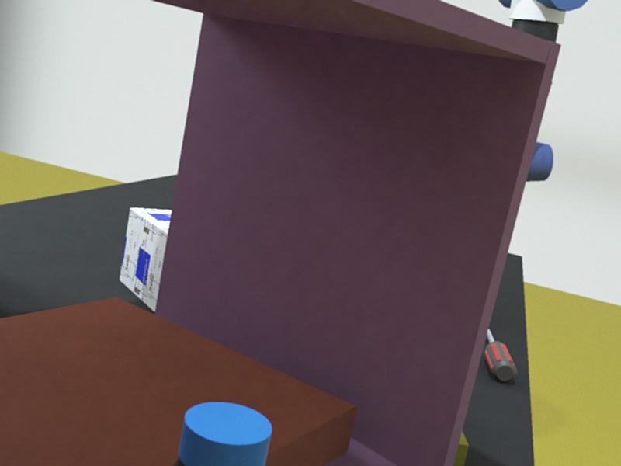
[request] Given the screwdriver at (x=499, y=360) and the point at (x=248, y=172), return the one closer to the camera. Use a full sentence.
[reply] Looking at the screwdriver at (x=499, y=360) and the point at (x=248, y=172), the camera sits closer to the point at (x=248, y=172).
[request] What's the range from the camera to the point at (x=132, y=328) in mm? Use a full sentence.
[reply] The point at (x=132, y=328) lies at roughly 533mm from the camera.
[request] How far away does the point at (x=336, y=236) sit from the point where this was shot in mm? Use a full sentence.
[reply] The point at (x=336, y=236) sits 512mm from the camera.
